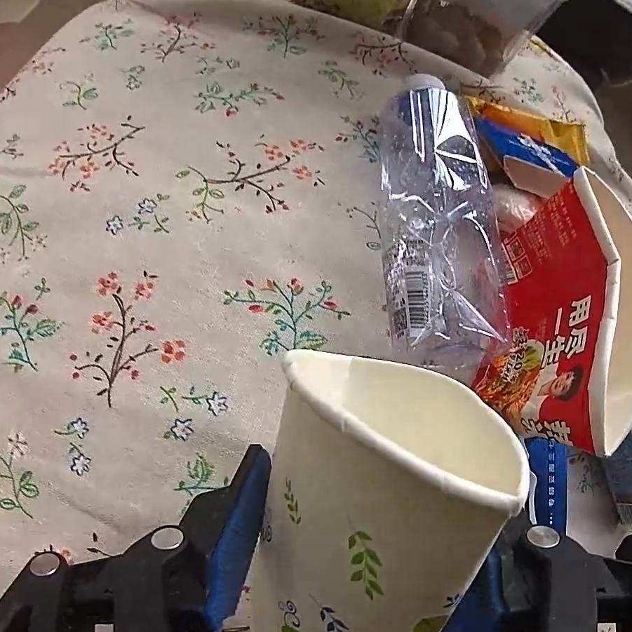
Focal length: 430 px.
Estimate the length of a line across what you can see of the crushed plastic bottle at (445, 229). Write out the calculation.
Physical size ≈ 6.0 cm
Endpoints: (380, 233), (497, 226)
Size in pixels = √((497 - 380)² + (233 - 226)²) = 117 px
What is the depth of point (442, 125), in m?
0.21
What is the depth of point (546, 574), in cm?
6.6
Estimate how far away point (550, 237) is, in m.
0.21
